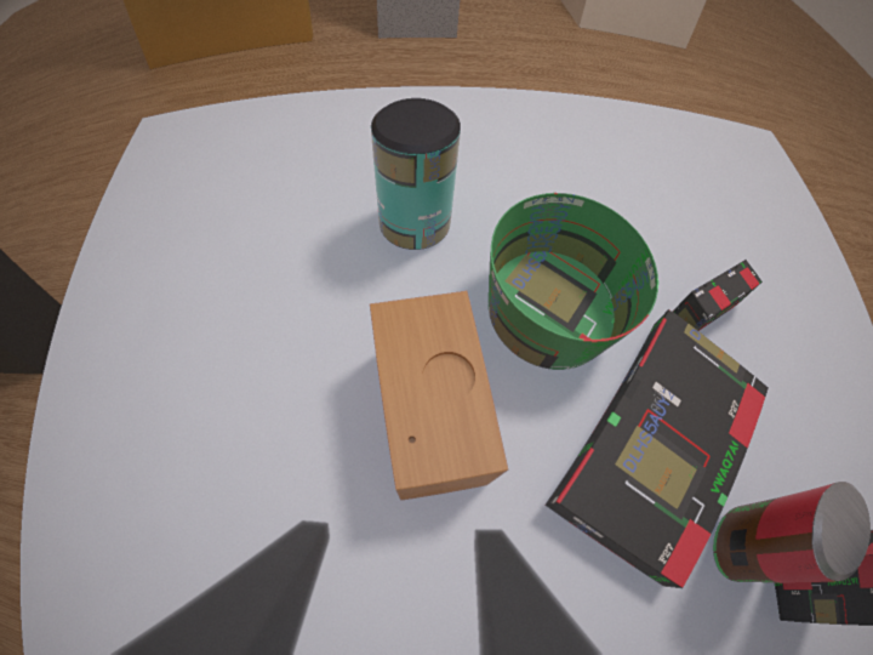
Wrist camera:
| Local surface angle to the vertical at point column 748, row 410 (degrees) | 90 degrees |
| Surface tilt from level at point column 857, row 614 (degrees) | 90 degrees |
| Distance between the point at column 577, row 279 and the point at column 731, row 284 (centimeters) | 15cm |
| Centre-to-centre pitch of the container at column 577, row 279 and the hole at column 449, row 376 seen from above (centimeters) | 13cm |
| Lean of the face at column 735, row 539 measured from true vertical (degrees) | 0 degrees |
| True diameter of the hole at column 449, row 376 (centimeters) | 3cm |
